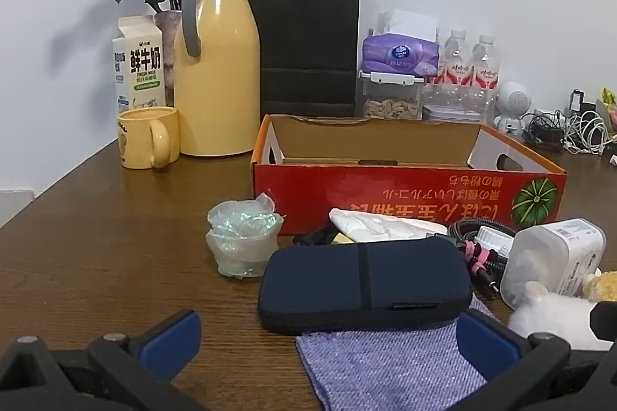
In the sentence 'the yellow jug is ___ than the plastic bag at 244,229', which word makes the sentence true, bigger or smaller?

bigger

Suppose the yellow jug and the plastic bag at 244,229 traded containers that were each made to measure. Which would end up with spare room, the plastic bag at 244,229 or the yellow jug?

the plastic bag

